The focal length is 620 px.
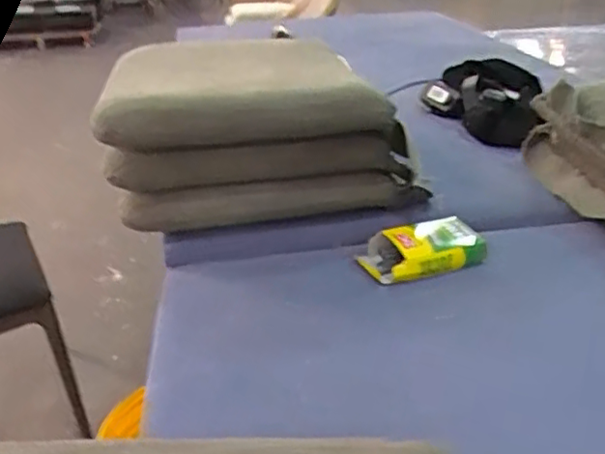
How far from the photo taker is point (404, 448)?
46.1 centimetres

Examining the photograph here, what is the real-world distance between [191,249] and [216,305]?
0.121 metres

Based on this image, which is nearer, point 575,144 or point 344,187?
point 344,187

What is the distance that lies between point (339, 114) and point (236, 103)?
0.494 ft

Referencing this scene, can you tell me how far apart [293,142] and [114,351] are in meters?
1.397

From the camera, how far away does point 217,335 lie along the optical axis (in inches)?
28.41

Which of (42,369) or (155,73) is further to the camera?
(42,369)

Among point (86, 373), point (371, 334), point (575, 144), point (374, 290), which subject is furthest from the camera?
point (86, 373)

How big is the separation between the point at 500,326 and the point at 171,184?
0.470 metres

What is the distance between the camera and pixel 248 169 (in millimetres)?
864

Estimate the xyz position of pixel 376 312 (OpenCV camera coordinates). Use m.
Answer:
(0.087, 0.100, 0.724)

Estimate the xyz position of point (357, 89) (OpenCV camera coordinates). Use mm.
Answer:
(81, -203, 912)

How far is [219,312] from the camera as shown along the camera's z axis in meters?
0.755

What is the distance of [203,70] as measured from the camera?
100.7cm

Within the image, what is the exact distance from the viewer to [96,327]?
2187mm

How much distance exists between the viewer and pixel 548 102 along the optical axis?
3.737 ft

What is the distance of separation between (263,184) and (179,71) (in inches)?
12.17

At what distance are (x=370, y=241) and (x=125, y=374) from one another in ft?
4.342

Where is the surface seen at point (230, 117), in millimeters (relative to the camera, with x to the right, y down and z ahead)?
(-103, -158, 889)

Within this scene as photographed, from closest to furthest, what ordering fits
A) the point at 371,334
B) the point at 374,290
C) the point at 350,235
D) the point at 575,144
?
the point at 371,334, the point at 374,290, the point at 350,235, the point at 575,144

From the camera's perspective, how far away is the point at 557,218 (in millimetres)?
922

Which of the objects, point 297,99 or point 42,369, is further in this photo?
point 42,369

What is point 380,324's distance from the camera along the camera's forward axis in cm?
70.6
